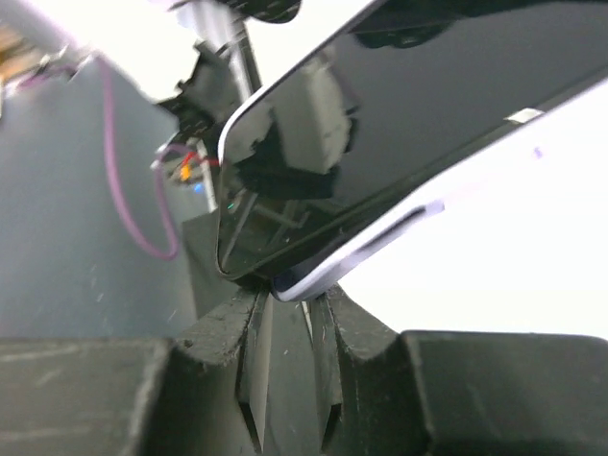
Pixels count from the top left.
Q: Distance of the point at <541, 180> from camera < 0.6 m? Yes or no?
A: Yes.
Q: does the point at <287, 253> exceed 0.07 m in distance from the camera
Yes or no?
A: Yes.
Q: Relative to the camera, is the point at <36, 335> farther off than the point at <537, 307>? Yes or no?
A: Yes.
